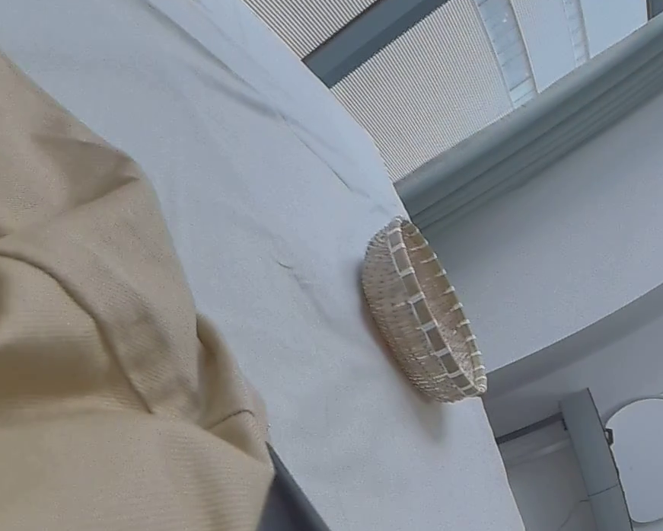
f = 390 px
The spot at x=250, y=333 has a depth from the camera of 28.0 centimetres.
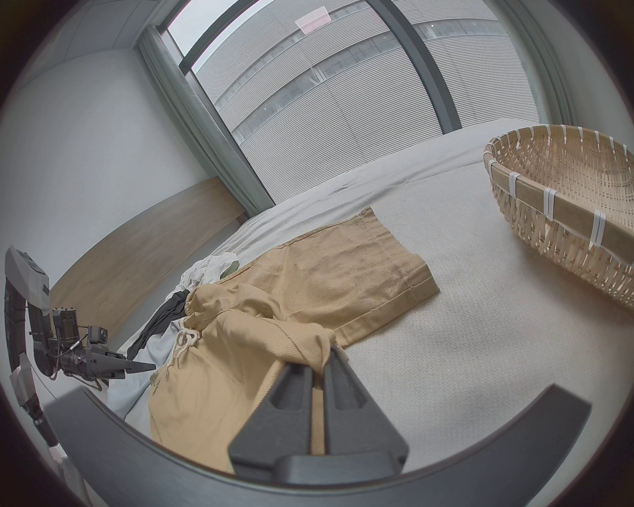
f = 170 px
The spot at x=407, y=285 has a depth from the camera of 12.8 centimetres.
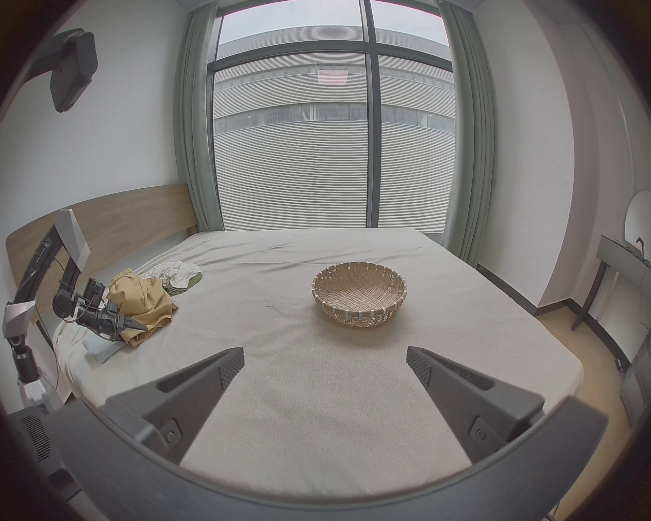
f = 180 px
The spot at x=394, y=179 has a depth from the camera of 128.6 centimetres.
